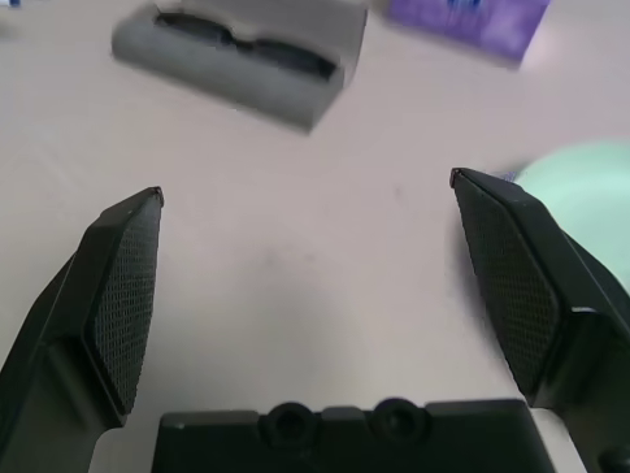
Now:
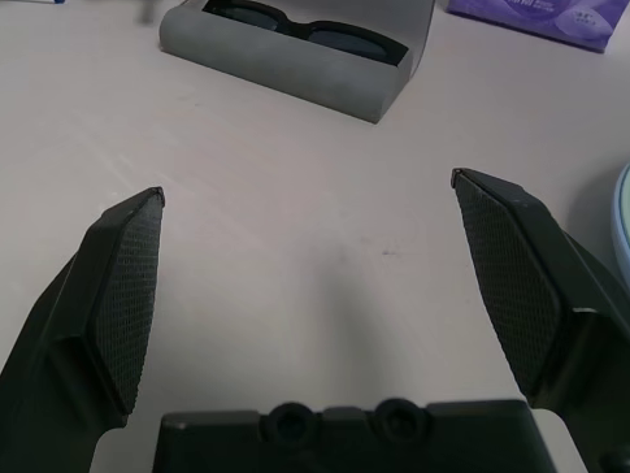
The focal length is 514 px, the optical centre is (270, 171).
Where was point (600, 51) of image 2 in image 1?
[517, 63]
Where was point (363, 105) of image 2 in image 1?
[298, 117]
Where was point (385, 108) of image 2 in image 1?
[317, 118]
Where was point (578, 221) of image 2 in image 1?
hidden
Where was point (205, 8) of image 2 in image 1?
[156, 20]
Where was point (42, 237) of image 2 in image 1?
[2, 241]
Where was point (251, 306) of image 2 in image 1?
[189, 301]
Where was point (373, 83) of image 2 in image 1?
[307, 98]
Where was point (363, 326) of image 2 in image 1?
[284, 318]
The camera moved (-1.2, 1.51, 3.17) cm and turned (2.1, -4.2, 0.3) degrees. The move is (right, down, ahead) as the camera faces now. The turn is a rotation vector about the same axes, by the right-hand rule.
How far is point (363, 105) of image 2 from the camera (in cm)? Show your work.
Same point in image 1: (298, 117)
Lens distortion: small
Without the rotation = (298, 117) rotated by (-2.1, 4.2, -0.3) degrees = (336, 135)
Disparity in y = 135 − 105 = 30 px
Pixels from centre = 135 − 171 = -36 px
Depth = (focal length × move down − pixels from centre × move ahead) / disparity = (514 × 1.51 − (-36) × 3.17) / 30 = (776.14 − (-114.12)) / 30 = 890.26 / 30 = 29.7 cm
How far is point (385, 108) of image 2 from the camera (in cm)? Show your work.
Same point in image 1: (317, 118)
Lens distortion: small
Without the rotation = (317, 118) rotated by (-2.1, 4.2, -0.3) degrees = (355, 136)
Disparity in x = 355 − 385 = -30 px
Pixels from centre = 355 − 270 = 85 px
Depth = (focal length × move right − pixels from centre × move ahead) / disparity = (514 × (-1.2) − 85 × 3.17) / (-30) = (-616.8 − 269.45) / (-30) = -886.25 / (-30) = 29.5 cm
